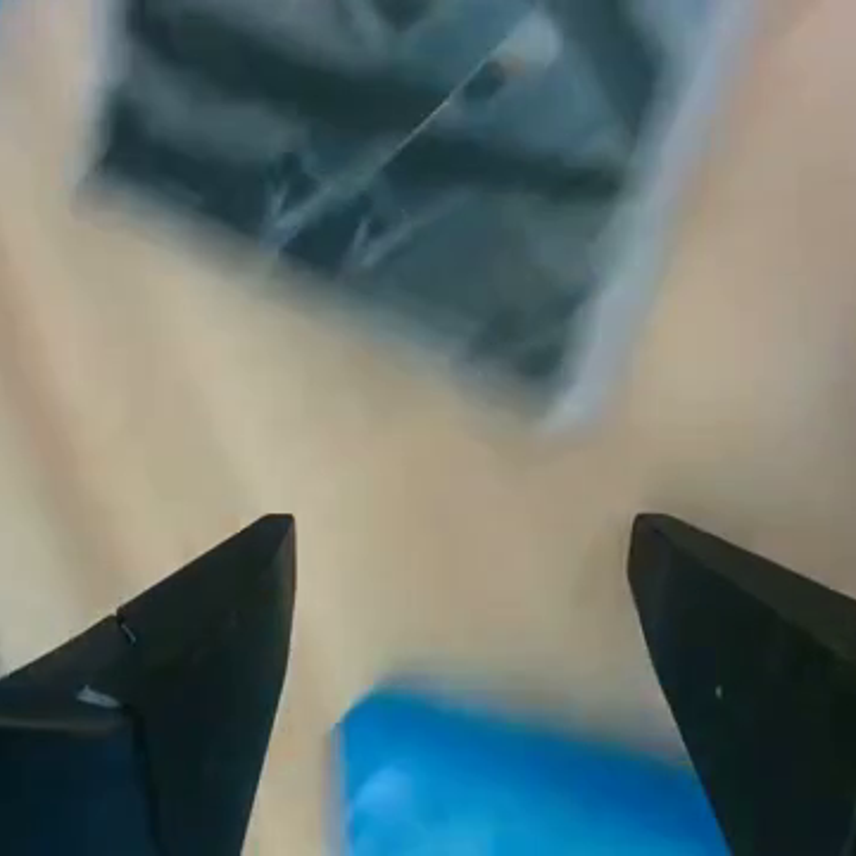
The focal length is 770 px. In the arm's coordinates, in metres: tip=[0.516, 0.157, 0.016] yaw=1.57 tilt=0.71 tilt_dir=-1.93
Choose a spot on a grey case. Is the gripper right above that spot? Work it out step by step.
Grey case: at (388, 165)
Spot straight below the gripper: (543, 536)
Gap right in the image ≈ -0.030 m
Gap up in the image ≈ 0.061 m
Image right, in the arm's axes = (cos(yaw), sin(yaw)) = (cos(1.57), sin(1.57)) = (0.001, 1.000)
Image up, in the arm's axes = (-sin(yaw), cos(yaw)) = (-1.000, 0.001)
Move = gap right · image right + gap up · image up = -0.030 · (0.001, 1.000) + 0.061 · (-1.000, 0.001) = (-0.061, -0.030) m
Goal = tip + move = (0.516, 0.157) + (-0.061, -0.030) = (0.455, 0.127) m
Distance to move = √((-0.061)² + (-0.030)²) = 0.068 m
Lined up (within 0.02 m)? 0.068 ≥ 0.02, so no
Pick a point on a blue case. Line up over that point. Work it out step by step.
Blue case: at (507, 773)
Spot straight below the gripper: (543, 536)
Gap right in the image ≈ -0.001 m
Gap up in the image ≈ -0.037 m
Image right, in the arm's axes = (cos(yaw), sin(yaw)) = (cos(1.57), sin(1.57)) = (0.001, 1.000)
Image up, in the arm's axes = (-sin(yaw), cos(yaw)) = (-1.000, 0.001)
Move = gap right · image right + gap up · image up = -0.001 · (0.001, 1.000) + (-0.037) · (-1.000, 0.001) = (0.037, -0.001) m
Goal = tip + move = (0.516, 0.157) + (0.037, -0.001) = (0.553, 0.156) m
Distance to move = √(0.037² + (-0.001)²) = 0.037 m
Lined up before moving (within 0.02 m)? 0.037 ≥ 0.02, so no
